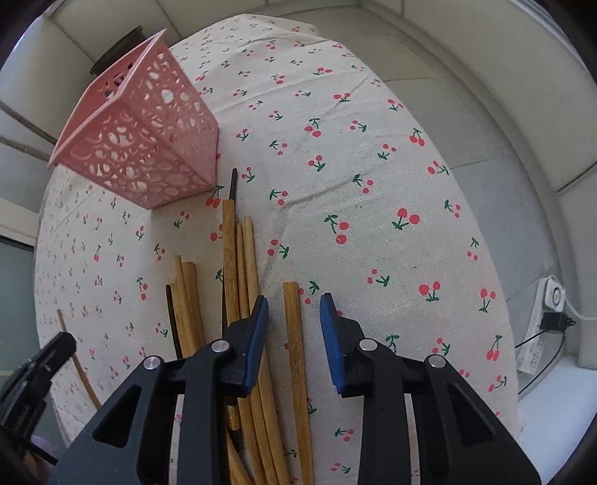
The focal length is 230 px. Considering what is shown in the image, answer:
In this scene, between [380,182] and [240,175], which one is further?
[240,175]

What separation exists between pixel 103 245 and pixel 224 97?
0.18m

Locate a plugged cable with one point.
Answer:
(540, 328)

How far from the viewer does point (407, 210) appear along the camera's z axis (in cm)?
12.4

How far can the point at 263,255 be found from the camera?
0.14 metres

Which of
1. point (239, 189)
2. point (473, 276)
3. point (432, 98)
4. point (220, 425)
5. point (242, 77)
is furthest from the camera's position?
point (432, 98)

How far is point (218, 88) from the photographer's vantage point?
0.18 meters

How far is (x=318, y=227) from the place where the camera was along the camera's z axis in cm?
13.2

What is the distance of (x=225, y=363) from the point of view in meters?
0.07

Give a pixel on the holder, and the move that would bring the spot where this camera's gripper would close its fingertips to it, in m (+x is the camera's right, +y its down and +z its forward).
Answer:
(146, 141), offset (-0.074, -0.088, -0.041)

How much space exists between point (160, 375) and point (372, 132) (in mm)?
178

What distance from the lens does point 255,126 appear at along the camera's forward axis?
0.519 feet

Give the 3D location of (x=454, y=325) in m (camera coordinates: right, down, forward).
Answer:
(0.093, 0.046, 0.104)

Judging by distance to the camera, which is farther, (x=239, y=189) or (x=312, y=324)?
(x=239, y=189)

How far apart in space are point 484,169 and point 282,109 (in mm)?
481

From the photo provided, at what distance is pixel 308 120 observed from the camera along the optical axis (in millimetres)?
150

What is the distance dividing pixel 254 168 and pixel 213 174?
0.03m

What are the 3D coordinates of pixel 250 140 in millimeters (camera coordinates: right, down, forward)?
(-32, -78, 156)

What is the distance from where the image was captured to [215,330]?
131 millimetres
